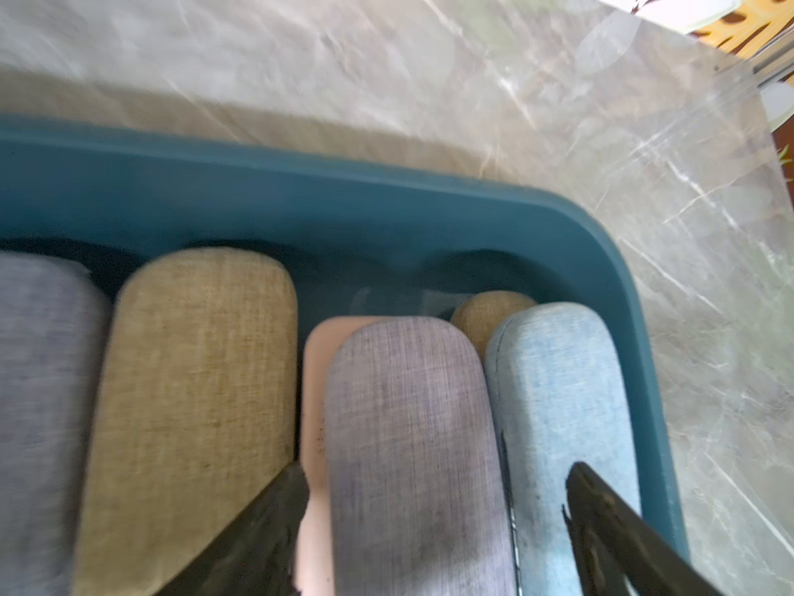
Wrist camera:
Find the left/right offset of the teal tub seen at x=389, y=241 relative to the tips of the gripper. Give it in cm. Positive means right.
-2.1
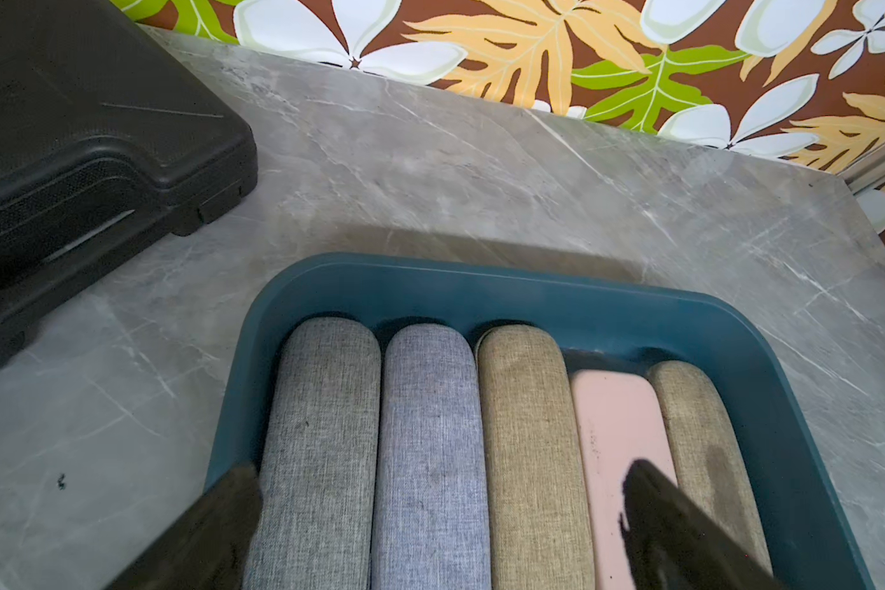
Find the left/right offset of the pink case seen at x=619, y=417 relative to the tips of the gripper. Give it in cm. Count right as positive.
12.0
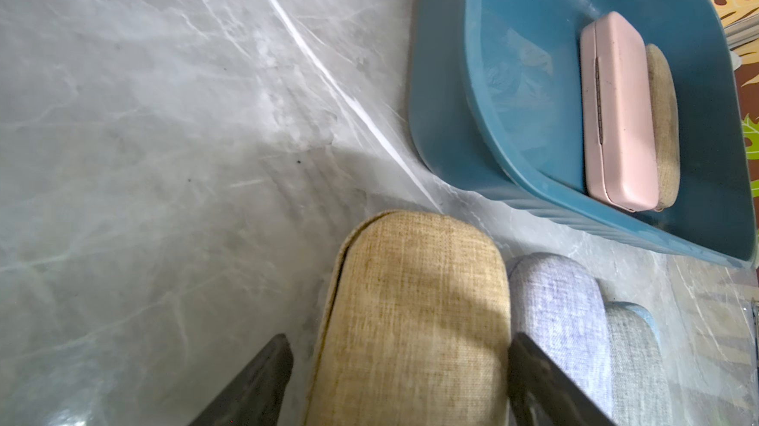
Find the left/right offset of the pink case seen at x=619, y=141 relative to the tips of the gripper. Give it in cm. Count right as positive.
17.9
